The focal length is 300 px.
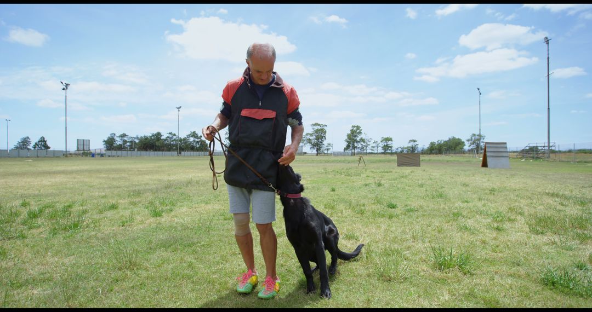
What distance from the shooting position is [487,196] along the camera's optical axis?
7508 millimetres

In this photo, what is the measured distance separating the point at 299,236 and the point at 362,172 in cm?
1324

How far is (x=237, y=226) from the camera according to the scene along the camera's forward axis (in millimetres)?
2707

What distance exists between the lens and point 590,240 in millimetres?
3848

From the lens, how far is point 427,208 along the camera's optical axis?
20.0 feet

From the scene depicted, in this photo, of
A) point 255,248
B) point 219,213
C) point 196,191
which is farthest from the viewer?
point 196,191

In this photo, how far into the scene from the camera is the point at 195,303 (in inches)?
98.1

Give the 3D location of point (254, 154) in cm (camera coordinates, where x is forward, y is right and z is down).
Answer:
(256, -36, -1)

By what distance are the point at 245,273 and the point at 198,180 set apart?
34.0 feet

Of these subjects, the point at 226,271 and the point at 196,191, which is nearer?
the point at 226,271

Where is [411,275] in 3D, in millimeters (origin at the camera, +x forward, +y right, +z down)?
(2902, 1125, 1162)

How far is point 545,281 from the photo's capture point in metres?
2.62

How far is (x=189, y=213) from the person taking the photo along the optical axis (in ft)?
20.0

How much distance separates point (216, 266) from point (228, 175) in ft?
4.33

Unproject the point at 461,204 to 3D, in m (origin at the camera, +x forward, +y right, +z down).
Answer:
(6.39, 3.53, 1.05)

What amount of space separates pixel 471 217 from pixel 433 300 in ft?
11.7

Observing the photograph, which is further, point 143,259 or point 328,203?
point 328,203

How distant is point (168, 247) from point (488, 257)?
12.8 feet

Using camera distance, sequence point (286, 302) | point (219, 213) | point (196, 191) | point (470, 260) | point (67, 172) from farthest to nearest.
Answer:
1. point (67, 172)
2. point (196, 191)
3. point (219, 213)
4. point (470, 260)
5. point (286, 302)

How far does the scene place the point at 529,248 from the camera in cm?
365

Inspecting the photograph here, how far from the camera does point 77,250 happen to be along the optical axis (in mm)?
3785

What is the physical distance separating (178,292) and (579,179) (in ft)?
50.1
